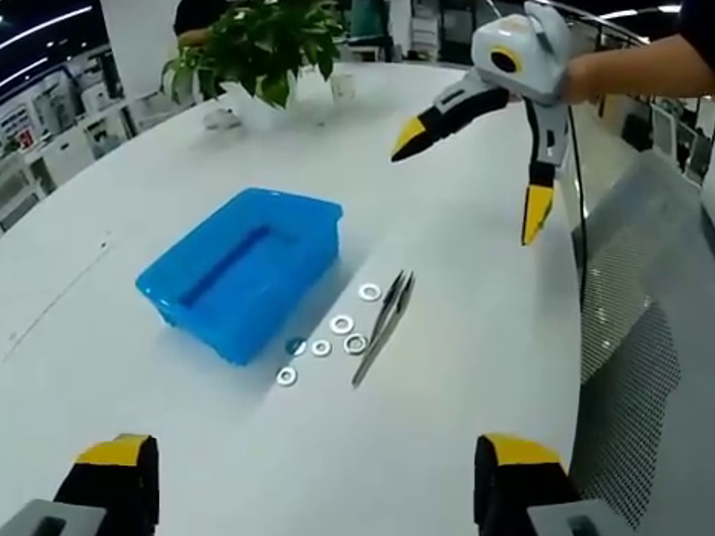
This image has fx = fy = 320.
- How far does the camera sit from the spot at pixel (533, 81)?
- I'd say 19.9 cm.
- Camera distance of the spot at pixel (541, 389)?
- Estimated at 21.2 cm.
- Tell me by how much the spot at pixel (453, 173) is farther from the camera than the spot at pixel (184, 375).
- About 24.3 cm.
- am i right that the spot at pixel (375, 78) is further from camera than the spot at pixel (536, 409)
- yes
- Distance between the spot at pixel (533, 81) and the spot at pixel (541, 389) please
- It comes to 23.9 cm.
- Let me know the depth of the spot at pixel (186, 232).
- Its depth is about 37.8 cm.
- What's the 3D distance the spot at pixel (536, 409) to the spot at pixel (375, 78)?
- approx 123.0 cm
